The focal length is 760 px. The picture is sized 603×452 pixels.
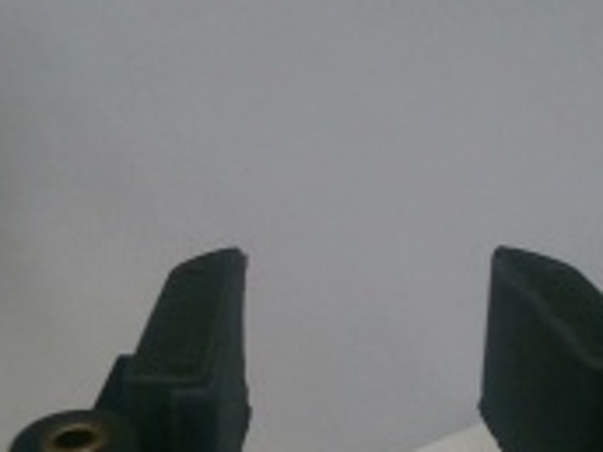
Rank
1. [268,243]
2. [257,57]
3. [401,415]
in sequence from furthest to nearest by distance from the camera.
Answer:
1. [257,57]
2. [268,243]
3. [401,415]

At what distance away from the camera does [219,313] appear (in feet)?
0.276

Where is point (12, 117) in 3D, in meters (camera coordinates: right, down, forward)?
(-0.138, -0.051, 0.361)

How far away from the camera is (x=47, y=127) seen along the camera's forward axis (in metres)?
0.357

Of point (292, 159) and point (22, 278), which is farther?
point (292, 159)

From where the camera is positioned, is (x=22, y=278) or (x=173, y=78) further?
(x=173, y=78)

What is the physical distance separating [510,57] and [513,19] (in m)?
0.041

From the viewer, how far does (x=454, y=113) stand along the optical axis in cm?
38.2

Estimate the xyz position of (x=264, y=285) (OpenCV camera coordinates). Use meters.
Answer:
(-0.015, 0.024, 0.300)

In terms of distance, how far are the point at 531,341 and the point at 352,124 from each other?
0.291 metres

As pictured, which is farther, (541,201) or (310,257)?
(541,201)

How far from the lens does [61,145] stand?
0.349 m

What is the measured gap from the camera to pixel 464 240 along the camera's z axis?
0.324 metres

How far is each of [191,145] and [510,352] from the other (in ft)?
0.908

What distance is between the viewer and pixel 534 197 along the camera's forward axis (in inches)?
13.56

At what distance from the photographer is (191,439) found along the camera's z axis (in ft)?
0.228

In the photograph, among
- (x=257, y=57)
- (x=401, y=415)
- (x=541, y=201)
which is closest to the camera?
(x=401, y=415)

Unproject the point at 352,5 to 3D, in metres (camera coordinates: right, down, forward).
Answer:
(0.029, -0.127, 0.447)

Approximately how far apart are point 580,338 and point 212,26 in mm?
373

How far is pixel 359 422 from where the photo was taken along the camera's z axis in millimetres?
260

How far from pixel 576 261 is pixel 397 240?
75 millimetres

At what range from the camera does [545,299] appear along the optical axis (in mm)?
88

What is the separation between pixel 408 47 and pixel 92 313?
0.232m
